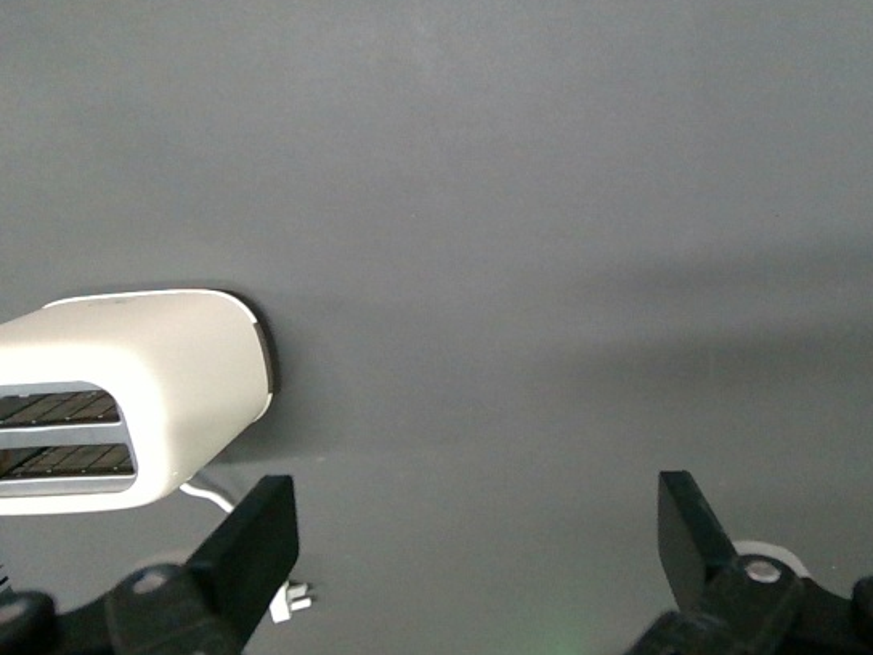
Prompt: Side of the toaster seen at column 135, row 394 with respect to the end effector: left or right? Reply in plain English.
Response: To reach the toaster seen at column 135, row 394, the hand has to go left.

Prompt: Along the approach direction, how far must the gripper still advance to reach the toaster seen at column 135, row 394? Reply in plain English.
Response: Projected onto the approach axis, the distance from the fingertips to the toaster seen at column 135, row 394 comes to 255 mm.

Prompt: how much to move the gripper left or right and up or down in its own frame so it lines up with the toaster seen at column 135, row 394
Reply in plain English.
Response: To center the toaster seen at column 135, row 394 on the tool axis, the gripper moves 253 mm left and 40 mm down.

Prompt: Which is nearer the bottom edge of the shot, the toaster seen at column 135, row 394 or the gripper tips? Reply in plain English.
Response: The gripper tips are closer to the bottom edge than the toaster seen at column 135, row 394.

